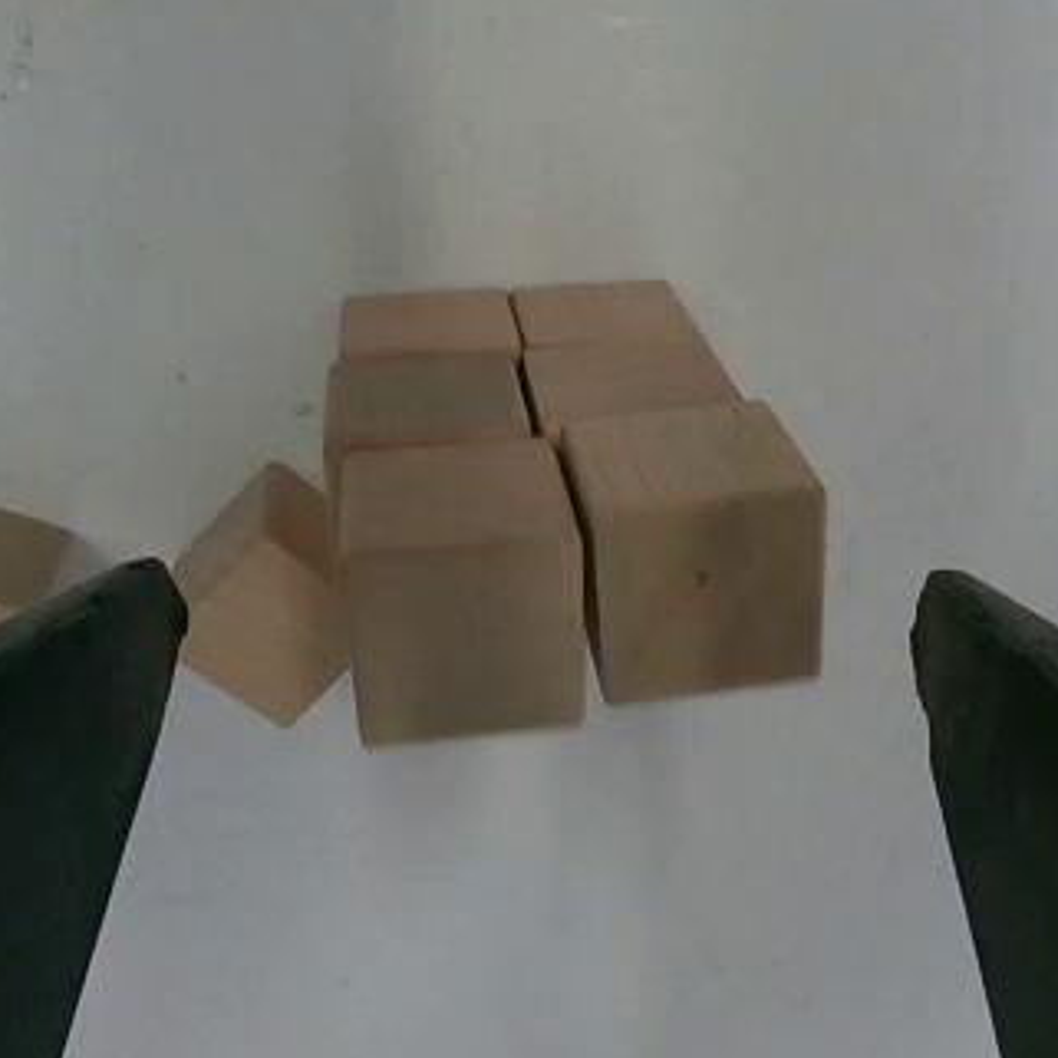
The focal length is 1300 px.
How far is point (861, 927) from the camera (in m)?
0.32
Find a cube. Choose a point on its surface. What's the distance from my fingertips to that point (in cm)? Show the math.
Where the fingertips would meet: pixel (540, 592), depth ~ 14.9 cm
Cube: pixel (703, 502), depth ~ 16.3 cm
Ahead = object depth - fingertip depth = 16.3 - 14.9 = 1.4 cm
Right of the fingertips ~ 2.0 cm
Down from the fingertips ~ -1.0 cm
Straight-line distance = sqrt(ahead**2 + right**2 + down**2) = sqrt(1.4**2 + 2.0**2 + (-1.0)**2) = 2.6 cm
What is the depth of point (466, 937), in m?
0.30
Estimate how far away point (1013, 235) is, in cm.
24.9
